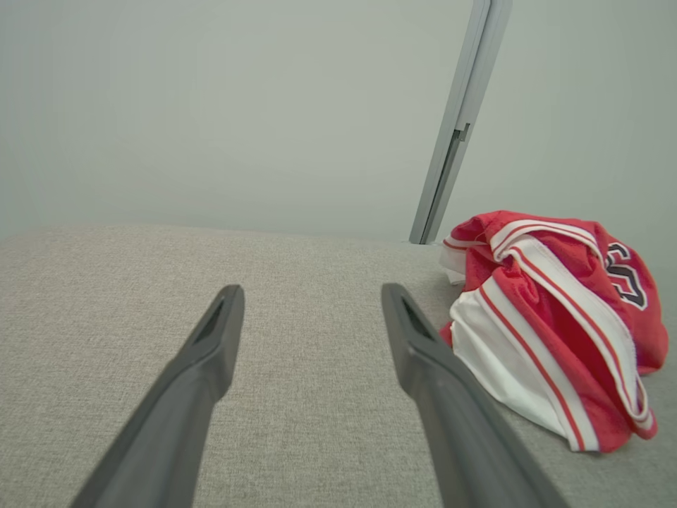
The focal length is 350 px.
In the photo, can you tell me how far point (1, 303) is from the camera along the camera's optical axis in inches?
10.45

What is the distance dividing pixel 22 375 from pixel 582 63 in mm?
922

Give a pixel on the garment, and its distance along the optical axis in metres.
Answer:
(560, 318), 0.238 metres

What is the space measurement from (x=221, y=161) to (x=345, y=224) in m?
0.287

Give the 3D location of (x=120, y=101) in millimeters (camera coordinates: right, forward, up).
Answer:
(-394, 609, 278)

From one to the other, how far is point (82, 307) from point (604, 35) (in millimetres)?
912

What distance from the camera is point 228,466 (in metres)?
0.180

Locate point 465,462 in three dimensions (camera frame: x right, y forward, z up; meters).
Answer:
(0.022, 0.058, -0.036)

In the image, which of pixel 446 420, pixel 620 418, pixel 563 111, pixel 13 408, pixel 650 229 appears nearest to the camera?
pixel 446 420

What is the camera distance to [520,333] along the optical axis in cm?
23.9

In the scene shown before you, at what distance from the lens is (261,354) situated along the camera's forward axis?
9.88 inches

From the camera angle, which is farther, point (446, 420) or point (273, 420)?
point (273, 420)

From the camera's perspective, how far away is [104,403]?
0.651ft

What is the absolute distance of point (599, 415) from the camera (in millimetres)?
219

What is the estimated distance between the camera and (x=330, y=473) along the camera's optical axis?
7.29 inches

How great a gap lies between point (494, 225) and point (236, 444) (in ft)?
0.781

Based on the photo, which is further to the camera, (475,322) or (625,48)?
(625,48)

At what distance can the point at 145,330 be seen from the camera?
10.12 inches
